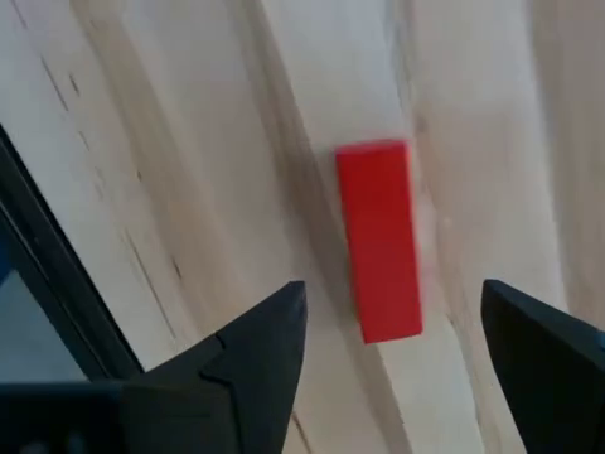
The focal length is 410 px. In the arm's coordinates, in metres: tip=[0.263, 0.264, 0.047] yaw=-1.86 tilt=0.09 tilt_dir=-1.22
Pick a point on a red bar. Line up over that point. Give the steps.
Red bar: pixel (378, 240)
Spot straight below the gripper: (381, 243)
Offset right in the image ≈ -0.001 m
Offset up in the image ≈ 0.002 m
Image right, in the arm's axes = (cos(yaw), sin(yaw)) = (cos(-1.86), sin(-1.86)) = (-0.285, -0.958)
Image up, in the arm's axes = (-sin(yaw), cos(yaw)) = (0.958, -0.285)
Move = offset right × image right + offset up × image up = -0.001 × (-0.285, -0.958) + 0.002 × (0.958, -0.285) = (0.002, 0.000) m
New position = tip + move = (0.263, 0.264) + (0.002, 0.000) = (0.265, 0.264) m
Distance to move = √(0.002² + 0.000²) = 0.002 m
Lined up to begin with (within 0.02 m)? 0.002 < 0.02, so yes
